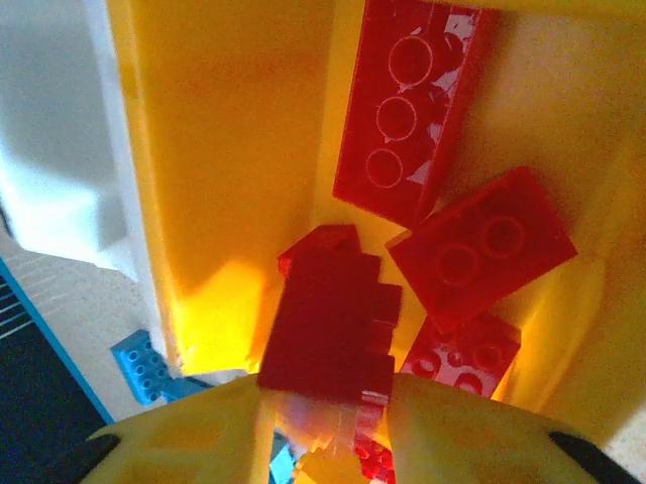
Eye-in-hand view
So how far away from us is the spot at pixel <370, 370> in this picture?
8.1 cm.

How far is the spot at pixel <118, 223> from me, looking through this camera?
23.6 cm.

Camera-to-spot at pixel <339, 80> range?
14.4 cm.

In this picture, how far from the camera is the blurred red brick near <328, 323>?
9.0 cm.

